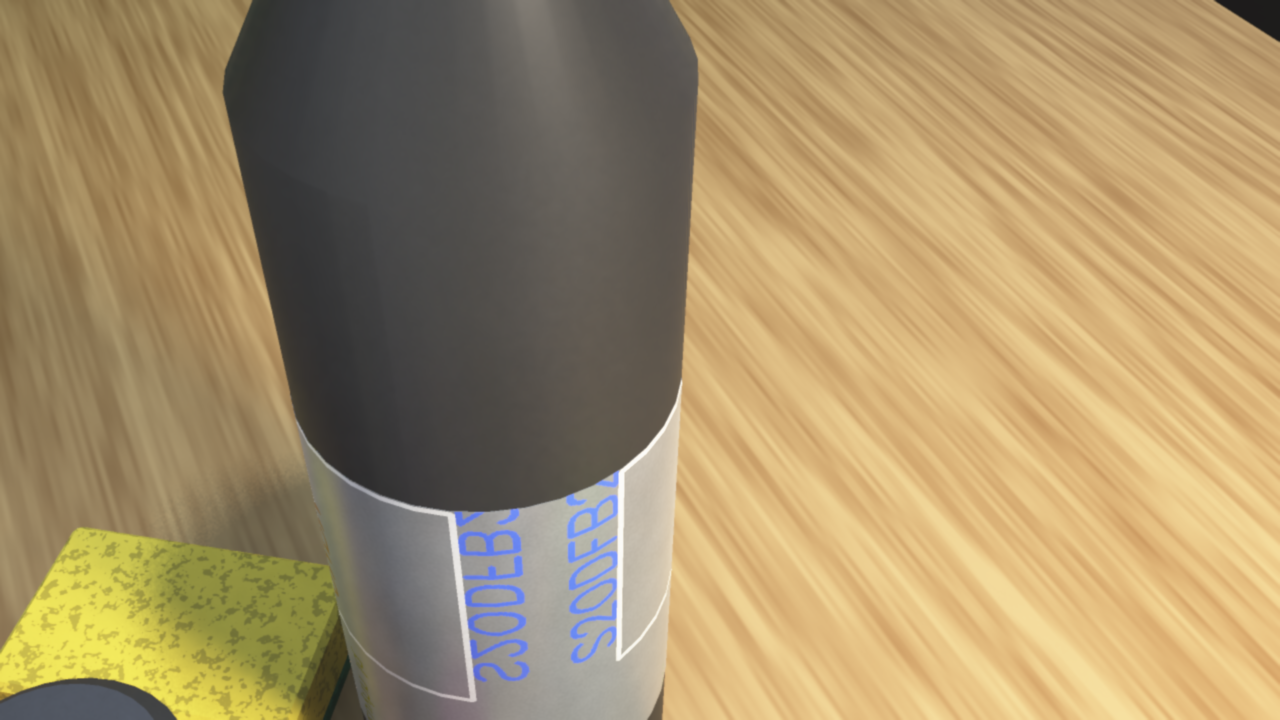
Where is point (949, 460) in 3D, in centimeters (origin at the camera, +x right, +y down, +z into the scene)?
(11.3, 3.7, 49.9)

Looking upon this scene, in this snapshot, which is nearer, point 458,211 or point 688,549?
point 458,211

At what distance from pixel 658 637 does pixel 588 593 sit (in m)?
0.054

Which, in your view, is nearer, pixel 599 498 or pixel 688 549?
pixel 599 498

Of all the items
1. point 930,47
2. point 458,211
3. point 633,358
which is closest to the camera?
point 458,211

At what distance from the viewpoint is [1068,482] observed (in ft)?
1.616

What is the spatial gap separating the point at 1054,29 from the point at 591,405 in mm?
541

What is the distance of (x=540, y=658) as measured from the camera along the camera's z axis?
31.7 cm

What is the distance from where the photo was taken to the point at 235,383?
521 millimetres

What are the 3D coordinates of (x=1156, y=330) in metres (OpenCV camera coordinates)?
(0.209, -0.012, 0.552)

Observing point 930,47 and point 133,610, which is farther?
point 930,47

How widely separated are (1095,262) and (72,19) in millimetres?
524

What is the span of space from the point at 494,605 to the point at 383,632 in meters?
0.036

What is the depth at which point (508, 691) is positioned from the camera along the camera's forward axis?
0.324 meters

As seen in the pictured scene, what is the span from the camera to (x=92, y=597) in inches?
16.19

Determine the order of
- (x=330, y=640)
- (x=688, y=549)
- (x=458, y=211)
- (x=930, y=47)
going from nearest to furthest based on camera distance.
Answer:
(x=458, y=211) < (x=330, y=640) < (x=688, y=549) < (x=930, y=47)

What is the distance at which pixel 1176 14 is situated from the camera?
28.96 inches

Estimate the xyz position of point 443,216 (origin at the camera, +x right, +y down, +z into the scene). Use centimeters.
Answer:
(-3.2, -2.4, 22.5)

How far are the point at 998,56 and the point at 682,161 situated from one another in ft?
1.632

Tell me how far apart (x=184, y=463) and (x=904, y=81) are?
15.52 inches

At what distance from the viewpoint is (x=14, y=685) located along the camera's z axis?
1.277 feet

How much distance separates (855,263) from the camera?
579 millimetres

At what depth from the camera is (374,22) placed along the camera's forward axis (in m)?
0.217
